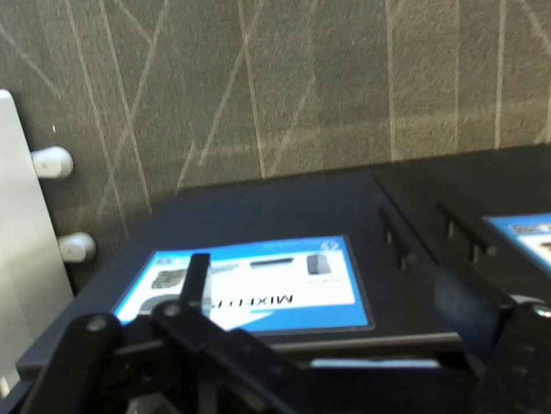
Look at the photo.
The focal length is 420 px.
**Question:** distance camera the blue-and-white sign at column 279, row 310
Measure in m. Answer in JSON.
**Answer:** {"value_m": 0.444}

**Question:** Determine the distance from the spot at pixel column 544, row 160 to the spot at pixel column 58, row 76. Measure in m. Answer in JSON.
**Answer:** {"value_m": 1.065}

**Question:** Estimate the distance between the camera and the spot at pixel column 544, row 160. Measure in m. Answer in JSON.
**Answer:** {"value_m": 0.849}

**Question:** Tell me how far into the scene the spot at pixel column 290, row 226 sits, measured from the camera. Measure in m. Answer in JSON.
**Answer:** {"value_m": 0.679}

